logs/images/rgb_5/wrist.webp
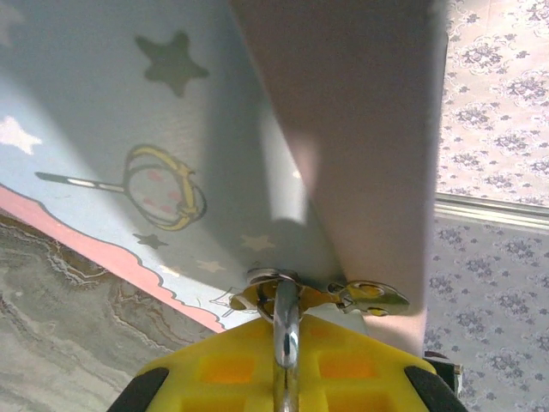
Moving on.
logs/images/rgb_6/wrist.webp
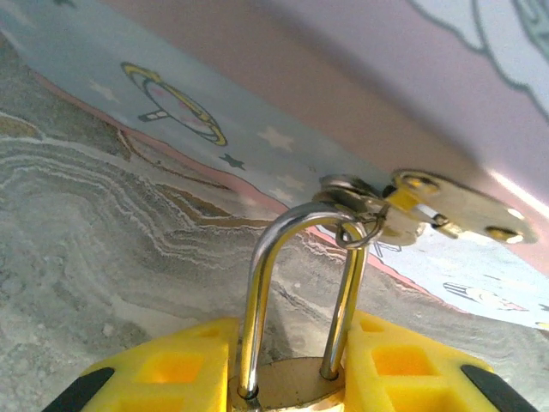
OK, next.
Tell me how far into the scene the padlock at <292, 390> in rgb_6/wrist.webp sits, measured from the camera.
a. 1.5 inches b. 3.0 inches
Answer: b
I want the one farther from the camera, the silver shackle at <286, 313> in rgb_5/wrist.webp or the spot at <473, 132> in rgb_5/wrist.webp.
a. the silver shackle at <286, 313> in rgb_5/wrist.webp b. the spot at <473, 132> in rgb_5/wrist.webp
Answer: b
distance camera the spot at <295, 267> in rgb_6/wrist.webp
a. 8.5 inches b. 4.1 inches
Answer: b
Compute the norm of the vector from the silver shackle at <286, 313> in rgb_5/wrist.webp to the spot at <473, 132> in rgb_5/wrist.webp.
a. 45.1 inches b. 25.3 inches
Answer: b
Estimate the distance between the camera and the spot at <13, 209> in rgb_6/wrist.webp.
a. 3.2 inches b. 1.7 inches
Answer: a
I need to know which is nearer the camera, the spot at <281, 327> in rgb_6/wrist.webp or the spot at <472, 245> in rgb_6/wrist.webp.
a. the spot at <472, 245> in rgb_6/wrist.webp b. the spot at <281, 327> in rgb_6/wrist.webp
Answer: a
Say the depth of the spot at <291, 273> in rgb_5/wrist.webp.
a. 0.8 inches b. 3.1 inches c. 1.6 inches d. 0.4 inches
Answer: b
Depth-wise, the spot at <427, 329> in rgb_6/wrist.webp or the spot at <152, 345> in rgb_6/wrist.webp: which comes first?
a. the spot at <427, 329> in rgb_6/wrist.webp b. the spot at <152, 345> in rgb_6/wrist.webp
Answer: b
